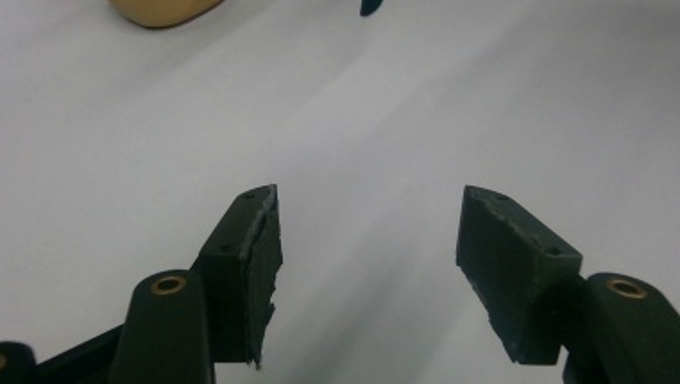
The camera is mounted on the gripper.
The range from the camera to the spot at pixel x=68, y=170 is 18.9 cm.
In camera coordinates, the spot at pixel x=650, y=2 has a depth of 27.8 cm.
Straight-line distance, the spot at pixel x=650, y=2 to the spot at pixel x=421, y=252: 26.9 cm.
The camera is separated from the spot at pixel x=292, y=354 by 14.9 cm.
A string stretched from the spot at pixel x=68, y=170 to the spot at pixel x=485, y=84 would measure 22.9 cm.
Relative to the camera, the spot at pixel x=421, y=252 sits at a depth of 17.3 cm.
